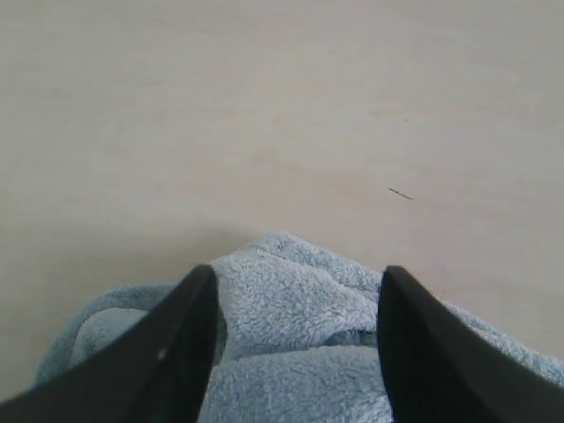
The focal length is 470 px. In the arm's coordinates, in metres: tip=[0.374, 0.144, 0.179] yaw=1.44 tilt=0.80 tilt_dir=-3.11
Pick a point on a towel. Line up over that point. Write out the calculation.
Towel: pixel (296, 323)
Where the gripper would land: (340, 353)
Gap right in the image ~ -0.017 m
Gap up in the image ~ 0.009 m
Image right, in the arm's axes = (cos(yaw), sin(yaw)) = (cos(1.44), sin(1.44)) = (0.130, 0.991)
Image up, in the arm's axes = (-sin(yaw), cos(yaw)) = (-0.991, 0.130)
Move = gap right * image right + gap up * image up = -0.017 * (0.130, 0.991) + 0.009 * (-0.991, 0.130) = (-0.011, -0.016) m
New position = tip + move = (0.374, 0.144) + (-0.011, -0.016) = (0.363, 0.128) m
Distance to move = sqrt((-0.011)**2 + (-0.016)**2) = 0.019 m
Lined up to begin with (within 0.02 m)? 0.019 < 0.02, so yes
